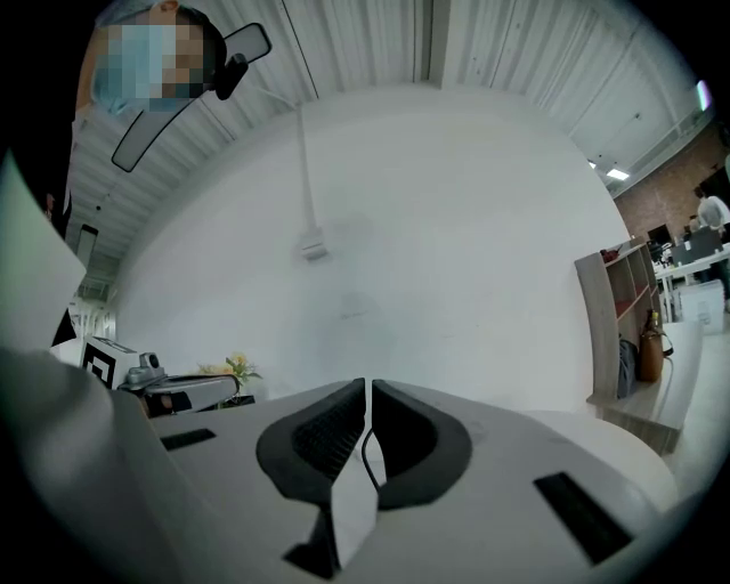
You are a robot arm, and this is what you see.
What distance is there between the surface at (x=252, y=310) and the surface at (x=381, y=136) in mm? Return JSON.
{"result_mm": 1014}

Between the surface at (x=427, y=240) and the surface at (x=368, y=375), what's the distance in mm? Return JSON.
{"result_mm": 492}

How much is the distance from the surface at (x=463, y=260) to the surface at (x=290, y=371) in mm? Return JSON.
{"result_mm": 712}

